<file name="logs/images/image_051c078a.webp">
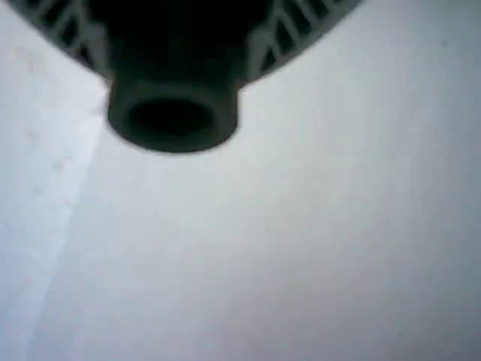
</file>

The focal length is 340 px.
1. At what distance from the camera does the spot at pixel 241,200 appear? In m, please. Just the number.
0.234
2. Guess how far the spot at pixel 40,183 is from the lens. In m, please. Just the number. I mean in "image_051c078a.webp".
0.229
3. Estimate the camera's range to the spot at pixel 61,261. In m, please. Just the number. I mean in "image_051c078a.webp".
0.234
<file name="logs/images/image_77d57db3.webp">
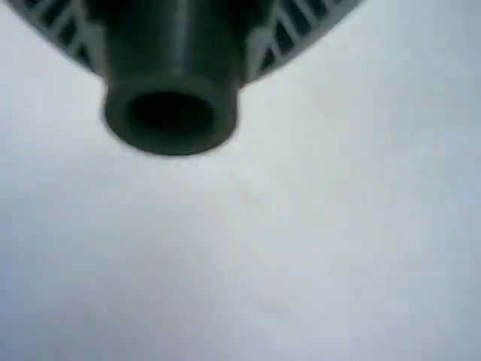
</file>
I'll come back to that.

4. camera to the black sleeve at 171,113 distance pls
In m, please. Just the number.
0.077
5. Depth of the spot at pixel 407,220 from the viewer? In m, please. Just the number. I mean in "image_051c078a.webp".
0.239
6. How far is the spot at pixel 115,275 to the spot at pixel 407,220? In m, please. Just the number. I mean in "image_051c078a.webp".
0.206
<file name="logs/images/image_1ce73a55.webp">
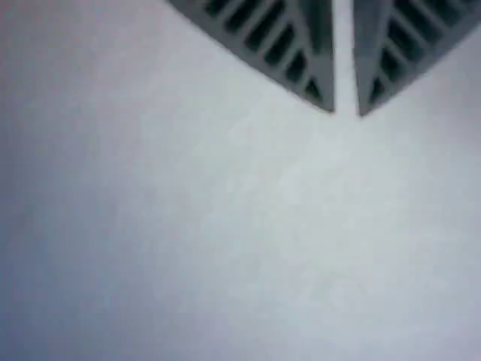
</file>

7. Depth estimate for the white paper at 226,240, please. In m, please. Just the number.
0.169
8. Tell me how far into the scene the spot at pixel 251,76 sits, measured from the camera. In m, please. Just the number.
0.204
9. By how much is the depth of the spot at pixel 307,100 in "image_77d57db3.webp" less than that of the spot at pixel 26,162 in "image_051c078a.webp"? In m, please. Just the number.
0.060
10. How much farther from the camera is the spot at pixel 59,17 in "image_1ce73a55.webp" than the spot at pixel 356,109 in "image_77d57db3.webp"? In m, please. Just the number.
0.042
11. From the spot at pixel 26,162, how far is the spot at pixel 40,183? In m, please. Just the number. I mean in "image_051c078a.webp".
0.016
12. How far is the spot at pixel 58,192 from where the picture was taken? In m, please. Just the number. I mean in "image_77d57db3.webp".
0.182
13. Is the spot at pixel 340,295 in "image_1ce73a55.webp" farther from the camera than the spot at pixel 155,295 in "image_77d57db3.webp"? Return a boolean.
False
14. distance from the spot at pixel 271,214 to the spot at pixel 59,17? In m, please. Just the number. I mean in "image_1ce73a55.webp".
0.176
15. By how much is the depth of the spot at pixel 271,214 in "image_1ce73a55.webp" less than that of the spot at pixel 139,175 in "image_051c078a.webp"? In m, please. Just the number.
0.055
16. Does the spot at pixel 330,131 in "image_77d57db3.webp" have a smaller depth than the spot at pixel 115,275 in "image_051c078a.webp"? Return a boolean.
True
